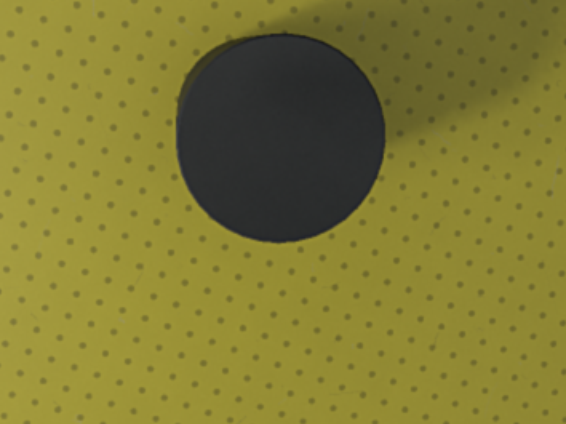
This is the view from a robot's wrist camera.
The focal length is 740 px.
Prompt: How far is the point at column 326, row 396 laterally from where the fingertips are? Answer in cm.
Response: 2.6 centimetres to the right

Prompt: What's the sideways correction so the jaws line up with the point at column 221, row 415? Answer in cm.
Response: 1.1 centimetres to the left

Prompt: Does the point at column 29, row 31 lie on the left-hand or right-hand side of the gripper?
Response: Left

